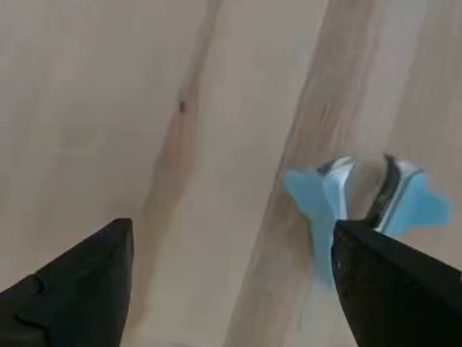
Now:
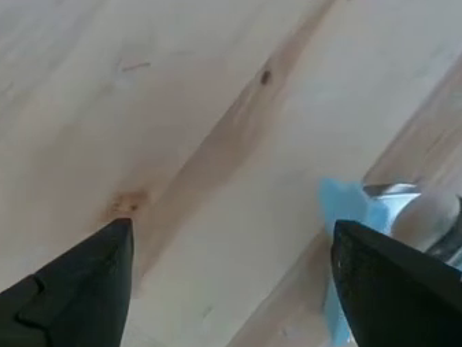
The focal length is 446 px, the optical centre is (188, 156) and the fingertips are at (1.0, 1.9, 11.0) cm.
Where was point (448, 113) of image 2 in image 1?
[325, 82]
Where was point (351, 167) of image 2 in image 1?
[272, 149]
